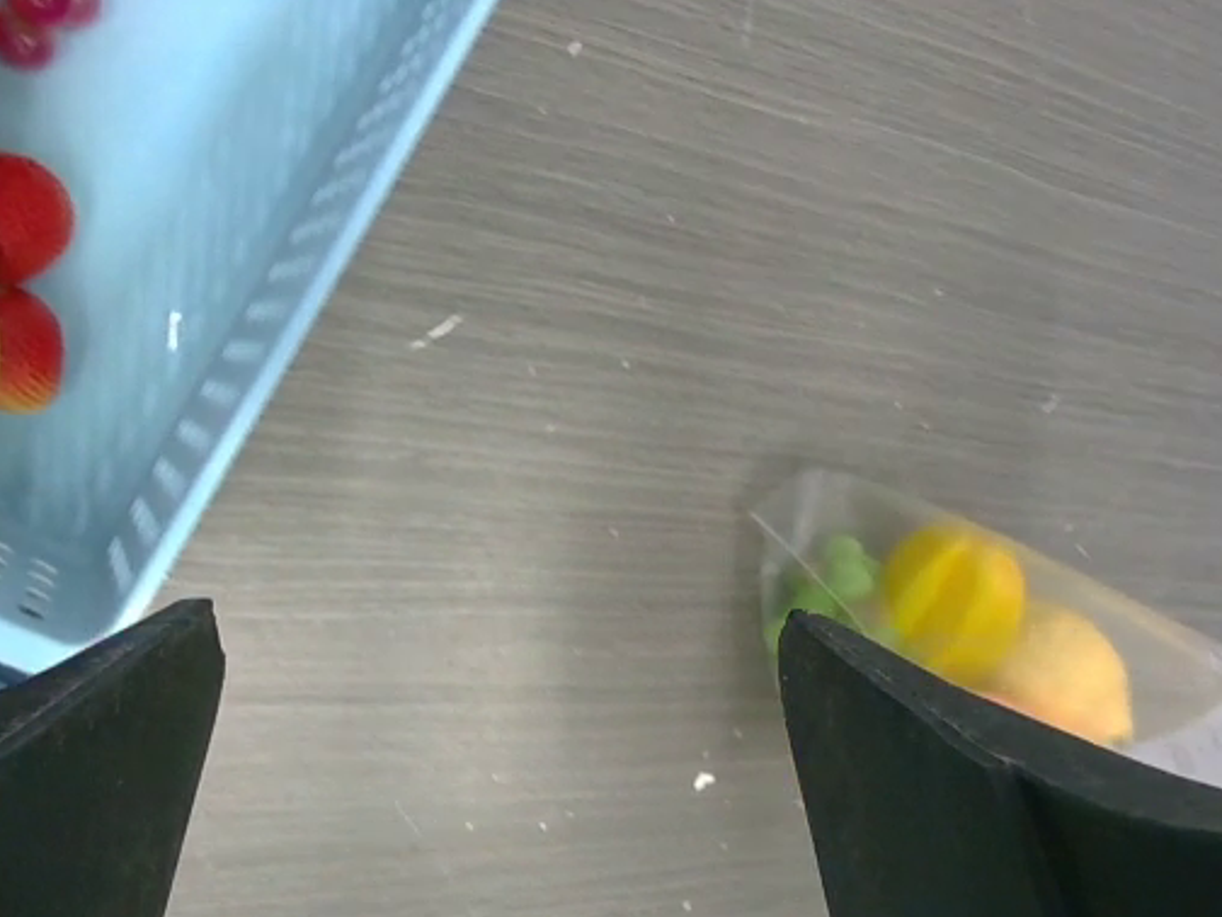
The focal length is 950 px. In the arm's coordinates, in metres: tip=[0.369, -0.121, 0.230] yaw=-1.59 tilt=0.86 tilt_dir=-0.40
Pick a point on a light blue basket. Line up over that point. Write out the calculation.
Light blue basket: pixel (238, 112)
Going straight down, the gripper lands at: (267, 502)
Error right in the picture ≈ -0.010 m
Error up in the picture ≈ 0.134 m
Picture right, in the arm's axes = (cos(yaw), sin(yaw)) = (cos(-1.59), sin(-1.59)) = (-0.019, -1.000)
Picture up, in the arm's axes = (-sin(yaw), cos(yaw)) = (1.000, -0.019)
Move = error right · picture right + error up · picture up = -0.010 · (-0.019, -1.000) + 0.134 · (1.000, -0.019) = (0.134, 0.007) m
Target = tip + move = (0.369, -0.121) + (0.134, 0.007) = (0.503, -0.114) m
Distance to move = √(0.134² + 0.007²) = 0.134 m
Already lined up (within 0.02 m)? 0.134 ≥ 0.02, so no
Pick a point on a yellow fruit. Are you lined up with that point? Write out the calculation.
Yellow fruit: pixel (951, 585)
Going straight down, the gripper lands at: (267, 502)
Error right in the picture ≈ 0.283 m
Error up in the picture ≈ -0.038 m
Picture right, in the arm's axes = (cos(yaw), sin(yaw)) = (cos(-1.59), sin(-1.59)) = (-0.019, -1.000)
Picture up, in the arm's axes = (-sin(yaw), cos(yaw)) = (1.000, -0.019)
Move = error right · picture right + error up · picture up = 0.283 · (-0.019, -1.000) + (-0.038) · (1.000, -0.019) = (-0.043, -0.282) m
Target = tip + move = (0.369, -0.121) + (-0.043, -0.282) = (0.326, -0.403) m
Distance to move = √((-0.043)² + (-0.282)²) = 0.285 m
Lined up (within 0.02 m)? 0.285 ≥ 0.02, so no
